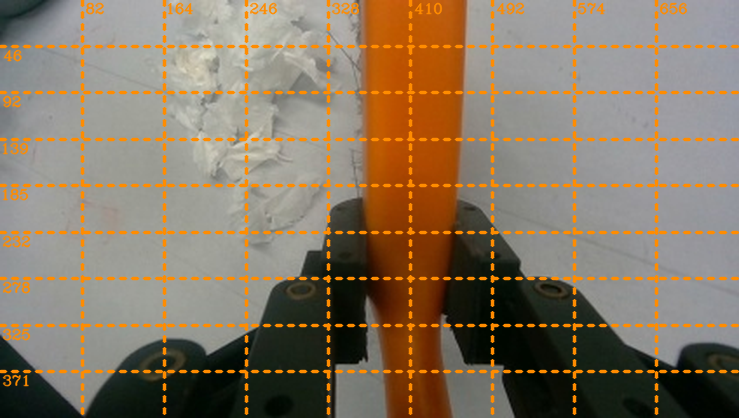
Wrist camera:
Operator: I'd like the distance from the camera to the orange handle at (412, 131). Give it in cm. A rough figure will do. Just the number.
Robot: 8
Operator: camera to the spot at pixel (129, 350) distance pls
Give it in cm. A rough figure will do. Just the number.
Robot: 22
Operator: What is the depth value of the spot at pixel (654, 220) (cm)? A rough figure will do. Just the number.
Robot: 15
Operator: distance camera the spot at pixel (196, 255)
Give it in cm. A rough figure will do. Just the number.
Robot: 22
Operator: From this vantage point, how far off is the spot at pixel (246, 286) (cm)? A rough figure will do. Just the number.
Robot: 20
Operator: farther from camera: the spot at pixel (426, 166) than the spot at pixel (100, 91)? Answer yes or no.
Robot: No
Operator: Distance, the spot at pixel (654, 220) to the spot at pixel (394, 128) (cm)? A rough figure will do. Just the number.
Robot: 13
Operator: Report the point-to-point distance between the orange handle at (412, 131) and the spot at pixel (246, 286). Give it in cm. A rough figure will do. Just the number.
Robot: 15
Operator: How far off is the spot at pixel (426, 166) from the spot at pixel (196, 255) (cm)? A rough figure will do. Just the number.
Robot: 18
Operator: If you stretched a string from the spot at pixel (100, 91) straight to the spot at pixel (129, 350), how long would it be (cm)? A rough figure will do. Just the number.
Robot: 19
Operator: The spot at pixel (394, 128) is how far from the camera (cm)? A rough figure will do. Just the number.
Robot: 8
